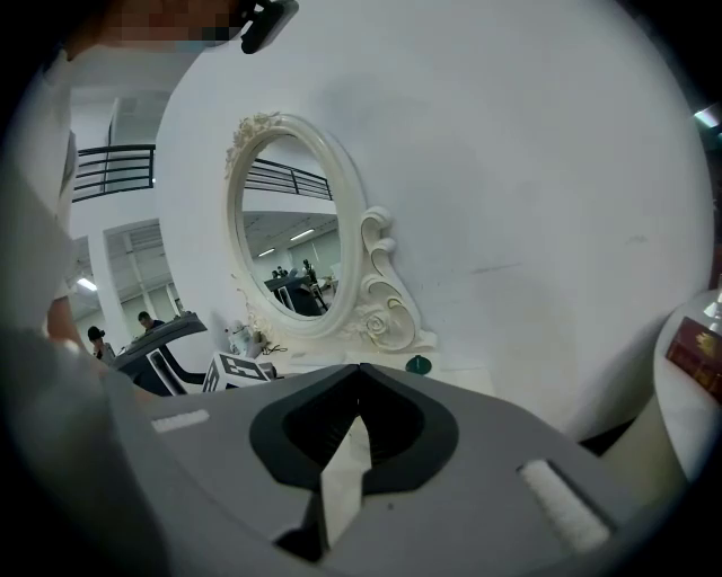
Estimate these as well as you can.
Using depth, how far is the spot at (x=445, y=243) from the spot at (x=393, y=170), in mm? 176 millimeters
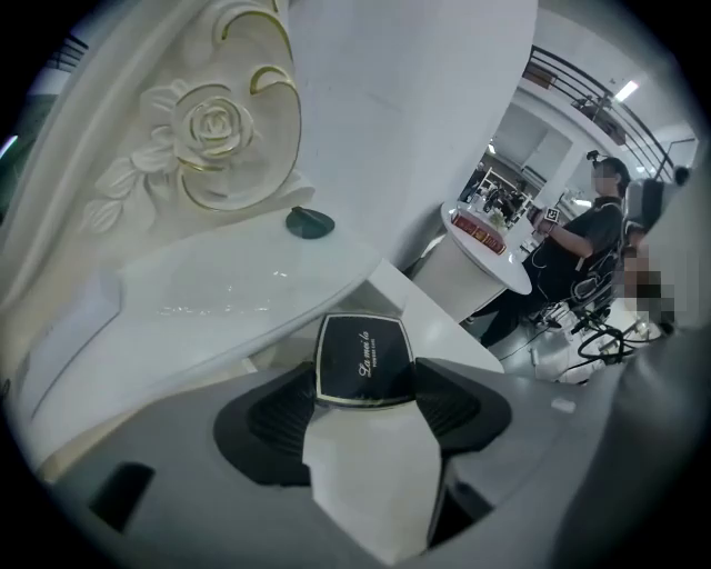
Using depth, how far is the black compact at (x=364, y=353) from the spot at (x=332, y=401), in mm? 31 millimeters
